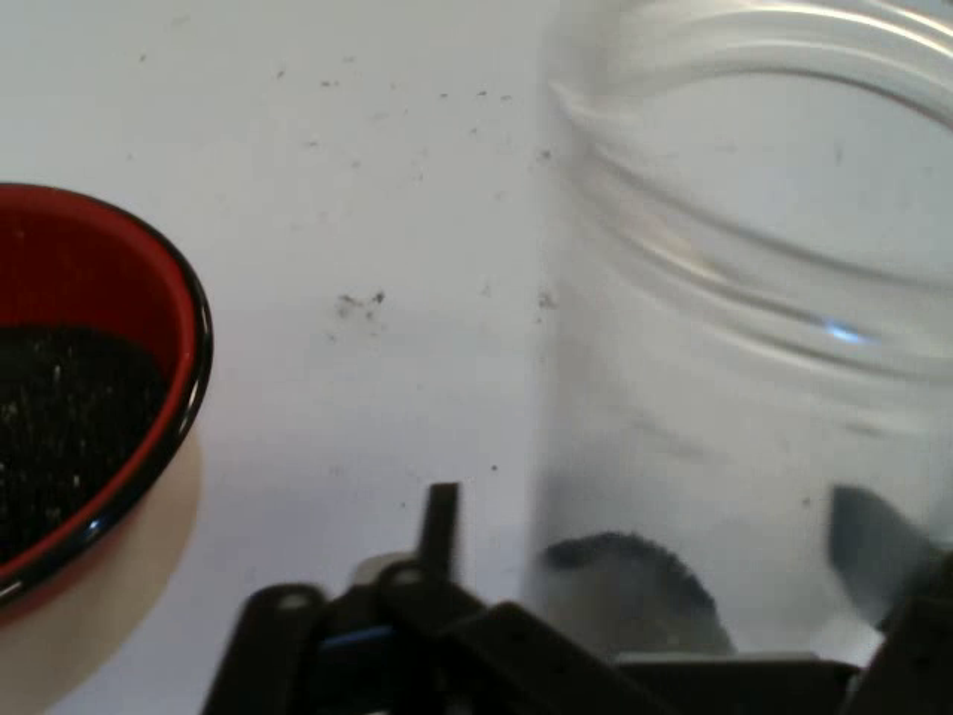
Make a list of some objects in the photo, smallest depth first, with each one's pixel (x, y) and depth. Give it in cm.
red bowl: [67, 258], 28.0 cm
clear glass jar: [749, 404], 31.4 cm

